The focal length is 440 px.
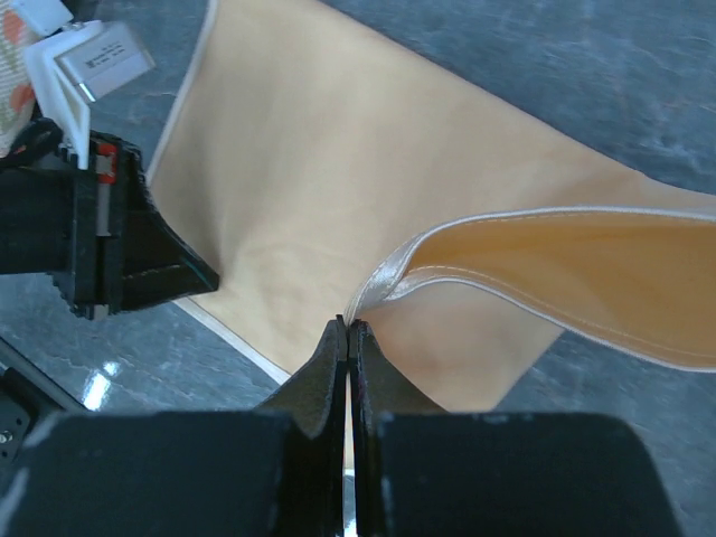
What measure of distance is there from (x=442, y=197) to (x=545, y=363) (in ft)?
0.408

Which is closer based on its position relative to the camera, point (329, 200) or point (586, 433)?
point (586, 433)

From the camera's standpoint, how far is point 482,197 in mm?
275

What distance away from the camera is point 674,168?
0.247 m

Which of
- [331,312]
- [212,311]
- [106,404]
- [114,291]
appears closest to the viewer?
[114,291]

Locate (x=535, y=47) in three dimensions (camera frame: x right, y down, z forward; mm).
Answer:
(107, -132, 258)

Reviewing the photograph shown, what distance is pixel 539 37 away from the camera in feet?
0.842

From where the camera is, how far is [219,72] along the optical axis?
312mm

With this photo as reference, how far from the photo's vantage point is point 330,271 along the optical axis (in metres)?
0.307

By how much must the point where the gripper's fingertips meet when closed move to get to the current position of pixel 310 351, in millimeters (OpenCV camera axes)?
(-31, 39, 169)

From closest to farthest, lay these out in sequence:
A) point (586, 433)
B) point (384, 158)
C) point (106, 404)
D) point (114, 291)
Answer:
point (586, 433)
point (114, 291)
point (384, 158)
point (106, 404)

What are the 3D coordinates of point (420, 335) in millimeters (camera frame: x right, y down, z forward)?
(42, 43, 286)

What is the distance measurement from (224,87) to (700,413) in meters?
0.373

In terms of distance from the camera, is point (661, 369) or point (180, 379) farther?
point (180, 379)

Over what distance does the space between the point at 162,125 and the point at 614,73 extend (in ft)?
1.003

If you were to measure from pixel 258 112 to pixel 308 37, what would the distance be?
0.197 feet

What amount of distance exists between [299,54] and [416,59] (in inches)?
3.17

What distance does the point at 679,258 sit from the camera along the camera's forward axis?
227 millimetres

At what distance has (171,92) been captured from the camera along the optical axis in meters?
0.324

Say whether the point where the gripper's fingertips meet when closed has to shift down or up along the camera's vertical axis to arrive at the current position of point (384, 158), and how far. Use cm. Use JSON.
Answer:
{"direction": "up", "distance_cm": 9.4}

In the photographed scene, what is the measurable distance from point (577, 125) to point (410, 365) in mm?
180

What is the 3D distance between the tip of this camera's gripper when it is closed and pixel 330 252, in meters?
0.161

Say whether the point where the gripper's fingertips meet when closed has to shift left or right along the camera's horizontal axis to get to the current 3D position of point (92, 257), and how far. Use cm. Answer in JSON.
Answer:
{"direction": "left", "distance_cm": 13.8}

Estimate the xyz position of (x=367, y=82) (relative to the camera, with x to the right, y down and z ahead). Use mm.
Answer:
(8, -123, 285)

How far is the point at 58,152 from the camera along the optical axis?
226 mm

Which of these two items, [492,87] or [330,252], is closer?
[492,87]

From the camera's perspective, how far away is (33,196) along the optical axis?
216mm
